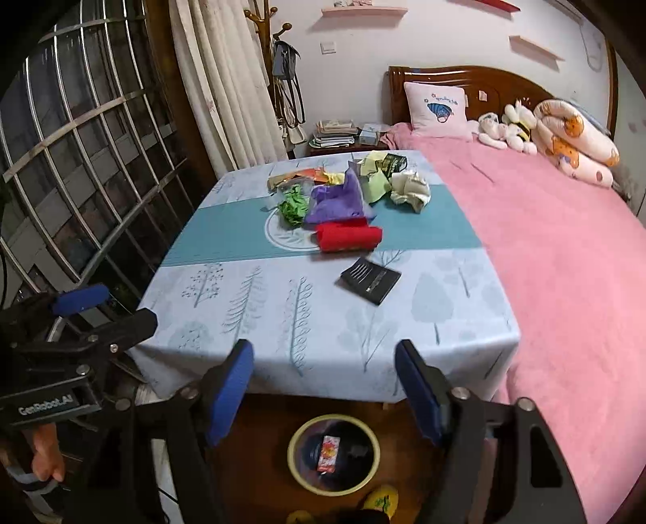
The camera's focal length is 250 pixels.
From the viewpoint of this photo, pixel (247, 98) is 79.8 cm away.
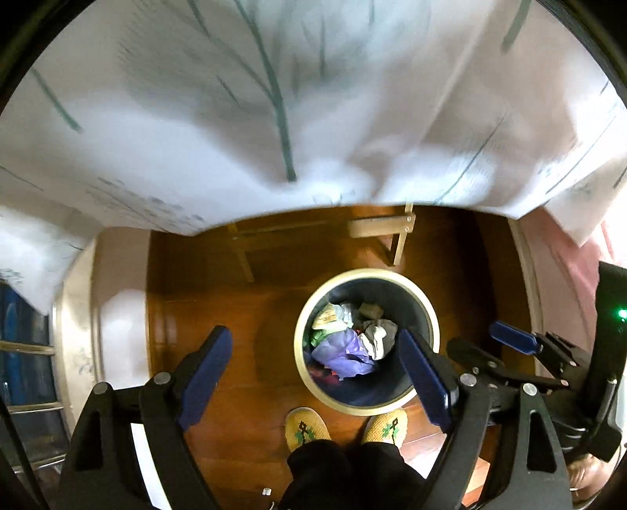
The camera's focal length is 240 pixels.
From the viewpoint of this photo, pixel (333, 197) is 15.2 cm away.
